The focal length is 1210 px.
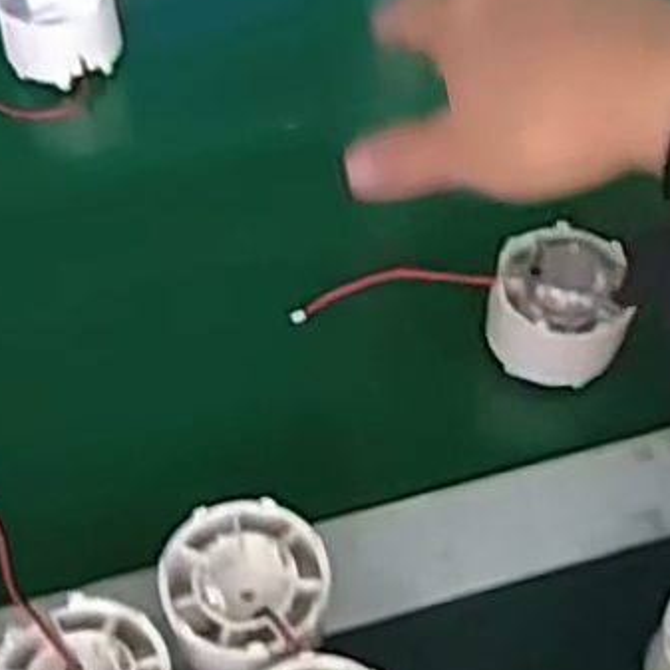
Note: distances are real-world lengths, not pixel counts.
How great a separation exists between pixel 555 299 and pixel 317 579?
141mm

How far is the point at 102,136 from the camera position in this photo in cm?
60.4

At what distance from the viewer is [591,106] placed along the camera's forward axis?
30.7 cm

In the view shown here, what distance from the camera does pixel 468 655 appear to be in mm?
396

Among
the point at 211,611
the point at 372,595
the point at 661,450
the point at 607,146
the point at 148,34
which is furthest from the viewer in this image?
the point at 148,34

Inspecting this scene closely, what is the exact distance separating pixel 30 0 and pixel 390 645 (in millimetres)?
330

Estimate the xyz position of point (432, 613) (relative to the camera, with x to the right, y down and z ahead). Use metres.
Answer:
(0.033, 0.094, 0.402)

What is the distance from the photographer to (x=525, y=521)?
1.403 feet

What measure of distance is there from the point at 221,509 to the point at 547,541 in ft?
0.387

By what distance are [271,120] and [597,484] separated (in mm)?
286

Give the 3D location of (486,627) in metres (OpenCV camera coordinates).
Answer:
(0.051, 0.098, 0.402)

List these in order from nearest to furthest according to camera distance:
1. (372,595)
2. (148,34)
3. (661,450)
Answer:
(372,595), (661,450), (148,34)

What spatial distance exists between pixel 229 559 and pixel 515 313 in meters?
0.144

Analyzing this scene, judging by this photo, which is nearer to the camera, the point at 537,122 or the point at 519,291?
the point at 537,122

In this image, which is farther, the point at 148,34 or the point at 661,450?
the point at 148,34

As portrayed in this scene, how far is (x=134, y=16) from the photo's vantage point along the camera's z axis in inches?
23.89

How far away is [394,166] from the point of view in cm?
38.0

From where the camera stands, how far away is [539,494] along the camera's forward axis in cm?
43.6

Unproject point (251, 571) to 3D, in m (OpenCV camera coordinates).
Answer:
(-0.027, 0.076, 0.383)

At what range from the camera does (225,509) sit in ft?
1.258

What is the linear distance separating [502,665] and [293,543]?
3.23 inches

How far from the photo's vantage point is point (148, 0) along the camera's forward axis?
1.994ft
